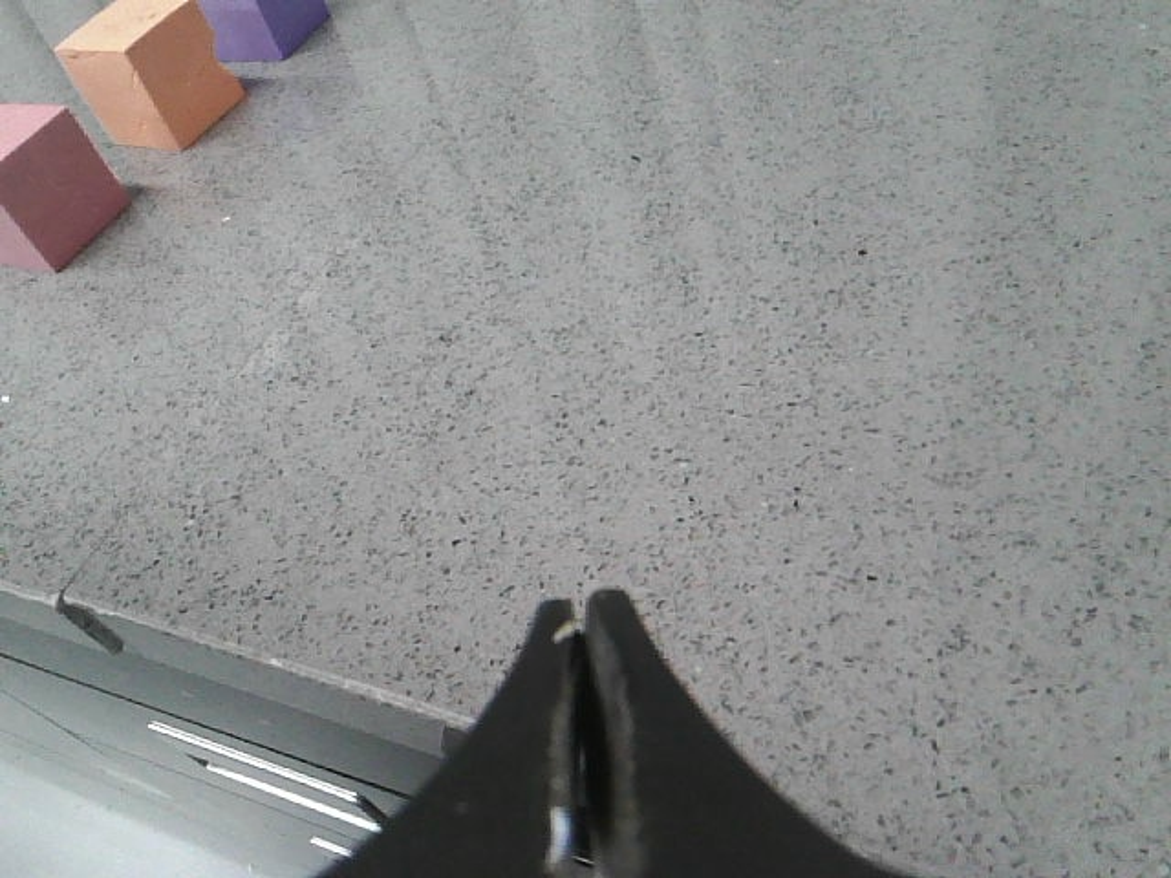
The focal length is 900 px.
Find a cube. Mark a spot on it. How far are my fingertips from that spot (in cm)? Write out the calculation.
Where the fingertips would meet: pixel (602, 665), depth ≈ 11.7 cm
Cube: pixel (139, 63), depth ≈ 49.2 cm
Forward = object depth - fingertip depth = 49.2 - 11.7 = 37.5 cm
Right of the fingertips ≈ -24.1 cm
Down from the fingertips ≈ -22.4 cm
Total distance = sqrt(forward^2 + right^2 + down^2) = sqrt(37.5^2 + (-24.1)^2 + (-22.4)^2) = 49.9 cm
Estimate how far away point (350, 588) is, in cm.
29.7
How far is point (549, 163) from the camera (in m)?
0.441
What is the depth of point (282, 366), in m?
0.381
